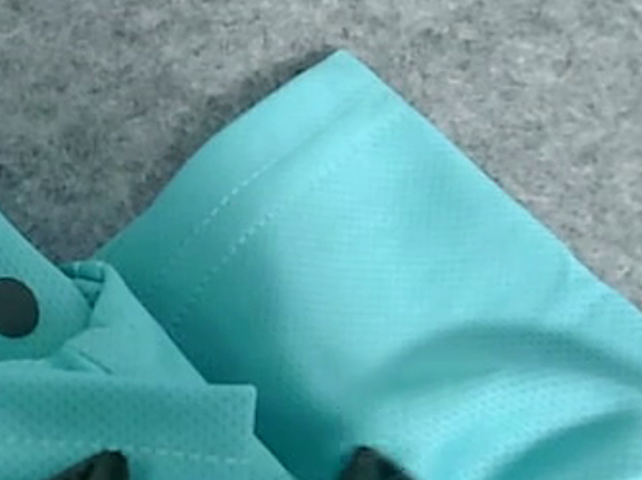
> what depth is the teal shirt at (410, 338) at
Approximately 151 mm.
> How far back from the lens is the point at (4, 120)?
Approximately 162 mm.
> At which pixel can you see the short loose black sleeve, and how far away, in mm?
I can't answer that: there isn't a short loose black sleeve in the photo.
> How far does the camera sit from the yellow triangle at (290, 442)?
This photo doesn't show any yellow triangle.
